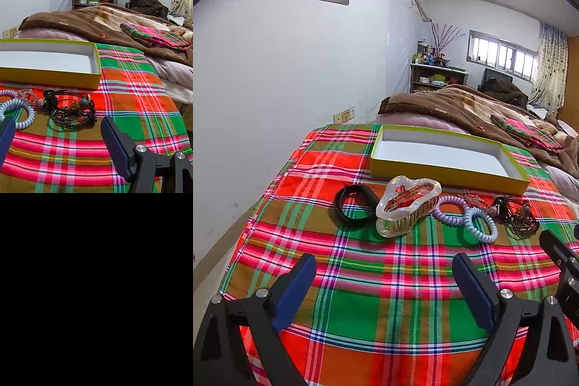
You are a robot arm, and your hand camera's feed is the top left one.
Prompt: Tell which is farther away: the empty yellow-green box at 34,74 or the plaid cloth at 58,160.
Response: empty yellow-green box

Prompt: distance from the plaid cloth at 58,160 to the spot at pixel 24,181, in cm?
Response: 4.7

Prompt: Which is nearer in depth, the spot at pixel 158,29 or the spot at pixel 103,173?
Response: spot at pixel 103,173

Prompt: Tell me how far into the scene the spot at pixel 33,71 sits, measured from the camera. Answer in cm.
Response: 23.5

